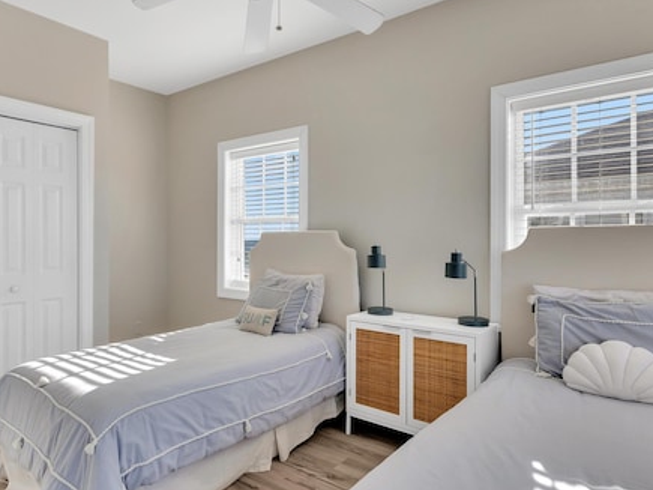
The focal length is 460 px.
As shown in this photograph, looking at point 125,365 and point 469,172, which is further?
point 469,172

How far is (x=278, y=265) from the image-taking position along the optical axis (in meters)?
3.75

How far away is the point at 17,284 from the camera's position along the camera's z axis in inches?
116

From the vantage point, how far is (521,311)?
2.70 m

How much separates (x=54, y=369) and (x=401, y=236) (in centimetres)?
229

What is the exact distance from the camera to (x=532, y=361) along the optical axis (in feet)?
8.32

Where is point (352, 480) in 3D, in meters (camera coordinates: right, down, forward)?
(0.12, 1.25, 2.50)

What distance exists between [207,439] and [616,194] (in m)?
2.47

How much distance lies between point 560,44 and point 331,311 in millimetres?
2178

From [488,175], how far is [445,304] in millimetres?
868

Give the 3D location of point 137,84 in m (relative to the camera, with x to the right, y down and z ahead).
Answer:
(-1.92, -1.62, 4.42)

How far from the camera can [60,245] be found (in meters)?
3.20

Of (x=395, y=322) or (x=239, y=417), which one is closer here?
(x=239, y=417)

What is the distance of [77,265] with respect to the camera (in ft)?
10.8

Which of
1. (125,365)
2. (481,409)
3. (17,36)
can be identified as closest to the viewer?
(481,409)

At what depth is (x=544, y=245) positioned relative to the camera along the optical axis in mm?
2654

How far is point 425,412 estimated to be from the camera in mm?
2808

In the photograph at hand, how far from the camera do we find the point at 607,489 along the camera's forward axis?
1305 mm

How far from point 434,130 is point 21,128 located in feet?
9.28

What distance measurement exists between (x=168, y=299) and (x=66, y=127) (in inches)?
85.5

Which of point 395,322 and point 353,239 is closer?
point 395,322

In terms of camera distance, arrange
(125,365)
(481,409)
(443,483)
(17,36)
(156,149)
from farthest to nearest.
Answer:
(156,149) → (17,36) → (125,365) → (481,409) → (443,483)

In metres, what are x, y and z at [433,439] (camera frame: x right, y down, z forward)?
(0.34, 0.63, 1.55)
